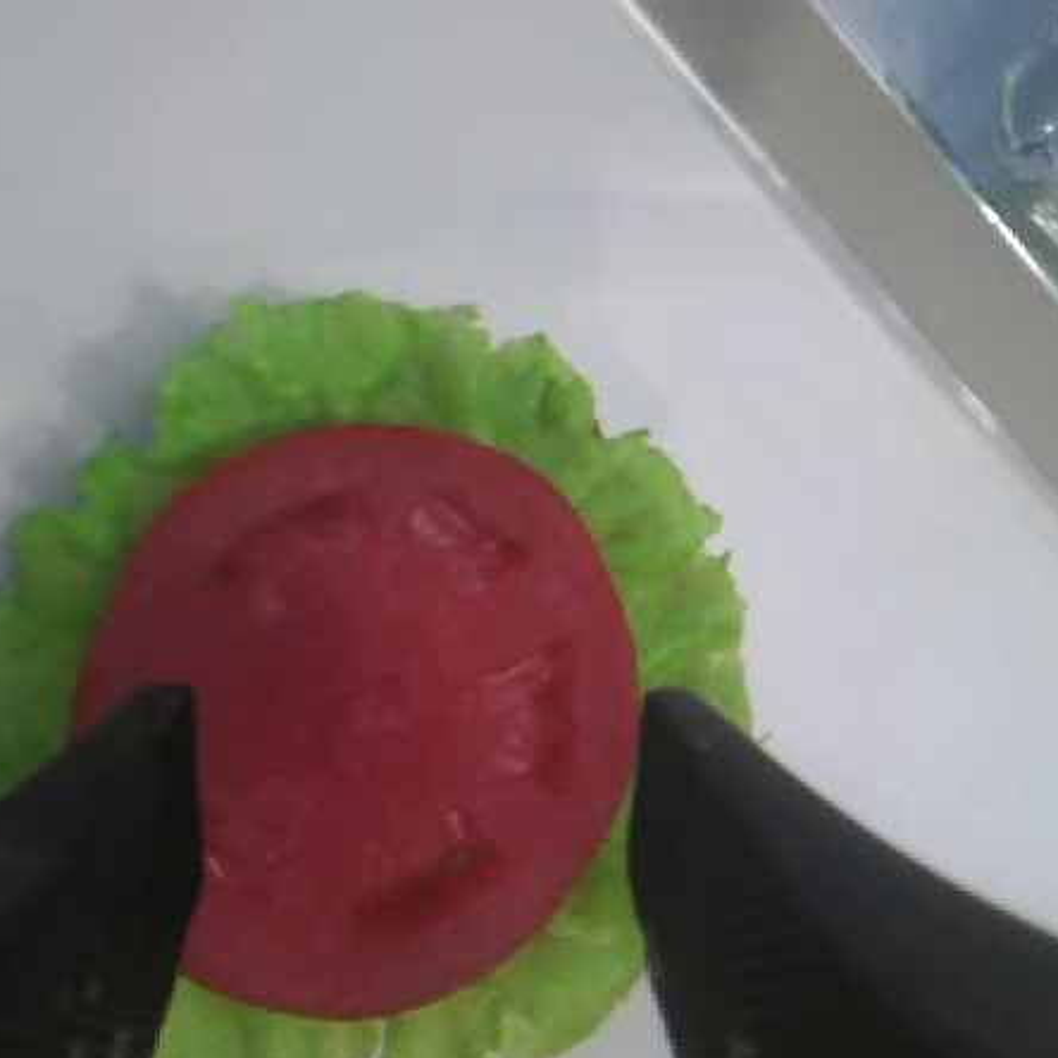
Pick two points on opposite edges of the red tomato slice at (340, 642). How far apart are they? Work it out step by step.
True size ≈ 8.1 cm
Edge pixels: (257, 451), (485, 973)
Apparent size = sqrt((485 - 257)^2 + (973 - 451)^2) = 570 px
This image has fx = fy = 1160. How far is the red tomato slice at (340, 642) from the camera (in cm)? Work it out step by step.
Distance = focal length * true size / apparent size = 1160 * 8.1 / 570 = 16.5 cm
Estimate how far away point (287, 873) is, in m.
0.158
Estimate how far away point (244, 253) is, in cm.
18.7
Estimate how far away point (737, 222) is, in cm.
20.8
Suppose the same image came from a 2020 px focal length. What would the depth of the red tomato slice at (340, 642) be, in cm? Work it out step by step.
Distance = focal length * true size / apparent size = 2020 * 8.1 / 570 = 28.7 cm
